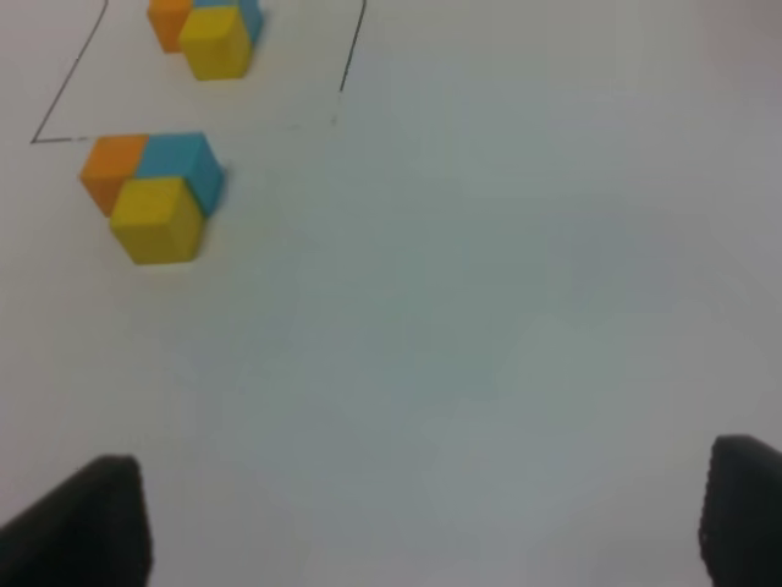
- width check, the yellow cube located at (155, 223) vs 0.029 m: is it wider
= yes
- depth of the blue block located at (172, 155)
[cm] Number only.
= 47.4
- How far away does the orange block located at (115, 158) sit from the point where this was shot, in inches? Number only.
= 19.1
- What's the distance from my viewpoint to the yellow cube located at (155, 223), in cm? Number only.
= 44.4
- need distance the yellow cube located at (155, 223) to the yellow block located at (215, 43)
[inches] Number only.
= 7.1
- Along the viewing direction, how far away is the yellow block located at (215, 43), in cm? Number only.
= 55.3
